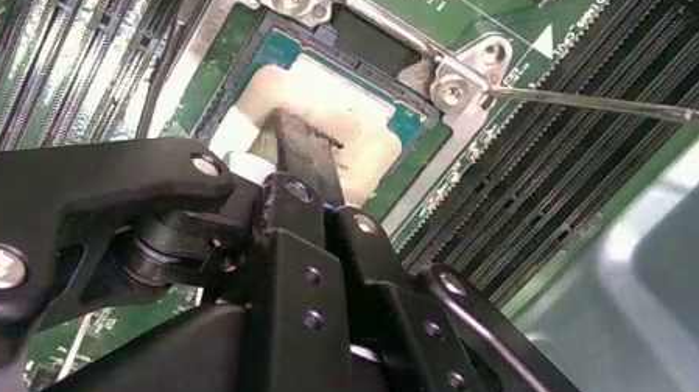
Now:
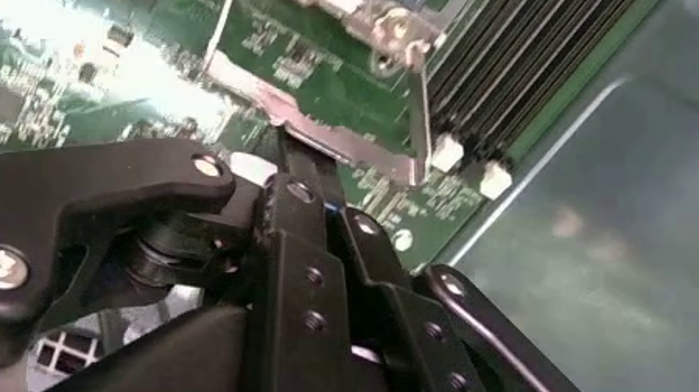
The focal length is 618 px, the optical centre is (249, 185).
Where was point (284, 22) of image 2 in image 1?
hidden
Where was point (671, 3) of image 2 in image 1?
[585, 263]
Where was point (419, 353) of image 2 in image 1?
on the gripper
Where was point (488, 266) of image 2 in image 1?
out of view
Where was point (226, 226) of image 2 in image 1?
on the gripper
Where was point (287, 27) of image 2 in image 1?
hidden
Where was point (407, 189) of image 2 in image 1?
out of view
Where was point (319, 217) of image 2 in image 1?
on the gripper
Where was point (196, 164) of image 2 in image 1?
on the gripper
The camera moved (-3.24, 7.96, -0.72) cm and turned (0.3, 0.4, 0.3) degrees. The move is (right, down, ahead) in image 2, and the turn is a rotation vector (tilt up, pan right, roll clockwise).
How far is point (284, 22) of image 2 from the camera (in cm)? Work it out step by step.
In image 1: hidden, so can't triangulate
Estimated depth ≈ 19.3 cm
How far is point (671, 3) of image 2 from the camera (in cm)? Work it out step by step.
In image 1: (585, 263)
Lens distortion: small
Corrected for the turn = (585, 263) rotated by (-0.3, -0.4, -0.3) degrees = (580, 264)
Parallax in y = 264 - 3 = 261 px
Pixels from centre = 264 - 185 = 79 px
Depth = (focal length · move down - pixels from centre · move ahead) / parallax = (618 · 7.96 - 79 · (-0.72)) / 261 = (4919.28 - (-56.88)) / 261 = 4976.16 / 261 = 19.1 cm
